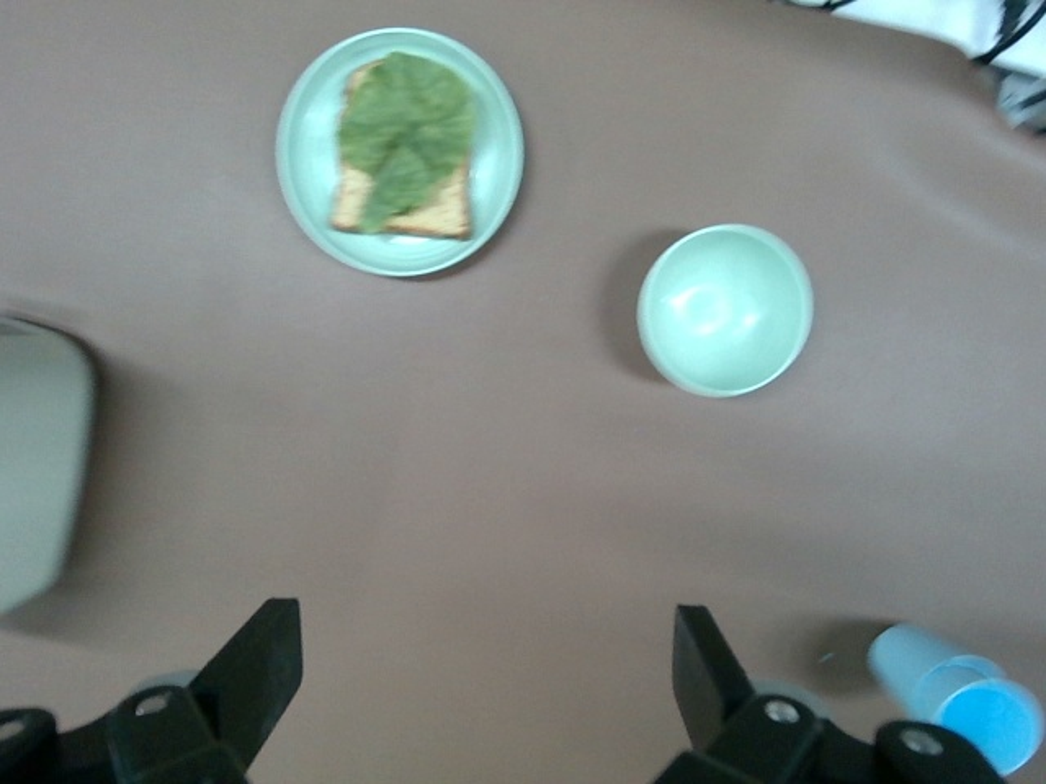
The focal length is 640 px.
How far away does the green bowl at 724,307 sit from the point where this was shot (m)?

Approximately 0.546 m

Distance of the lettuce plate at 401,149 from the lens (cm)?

Approximately 50.4 cm

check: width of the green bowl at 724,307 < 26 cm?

Yep

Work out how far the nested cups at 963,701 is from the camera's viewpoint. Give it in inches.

Approximately 19.3 in

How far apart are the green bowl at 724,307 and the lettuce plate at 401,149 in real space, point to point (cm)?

Approximately 30.0 cm

